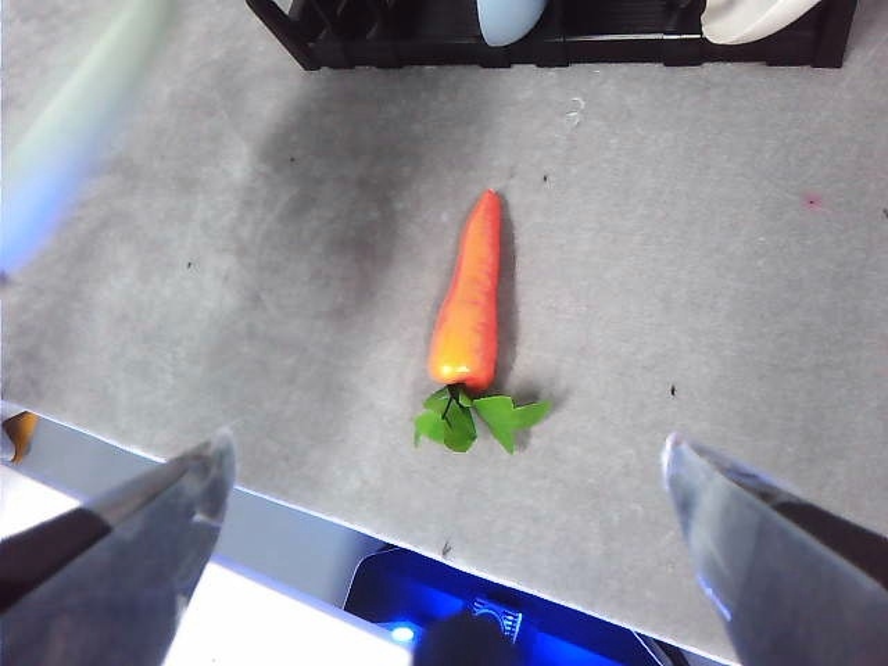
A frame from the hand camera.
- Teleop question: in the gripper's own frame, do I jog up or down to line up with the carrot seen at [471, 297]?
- down
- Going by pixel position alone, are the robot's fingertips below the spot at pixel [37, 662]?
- no
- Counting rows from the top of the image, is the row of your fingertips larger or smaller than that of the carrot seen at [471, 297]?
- larger
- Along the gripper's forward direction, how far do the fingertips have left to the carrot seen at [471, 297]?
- 9.9 inches
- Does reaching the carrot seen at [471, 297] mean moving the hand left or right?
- right
